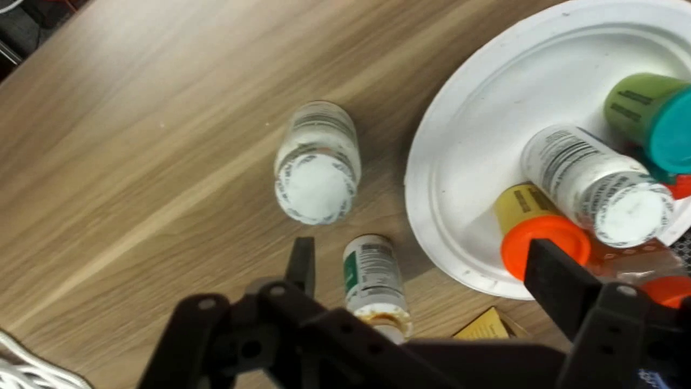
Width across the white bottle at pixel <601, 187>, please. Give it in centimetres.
approximately 4.2 cm
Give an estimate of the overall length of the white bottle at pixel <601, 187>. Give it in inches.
approximately 3.6 in
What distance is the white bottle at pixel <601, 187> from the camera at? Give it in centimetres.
approximately 20.6 cm
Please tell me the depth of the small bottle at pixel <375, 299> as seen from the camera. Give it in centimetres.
approximately 24.3 cm
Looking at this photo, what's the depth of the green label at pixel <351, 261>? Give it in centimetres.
approximately 28.5 cm
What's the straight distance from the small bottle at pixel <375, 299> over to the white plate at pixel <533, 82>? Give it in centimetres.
approximately 16.8 cm
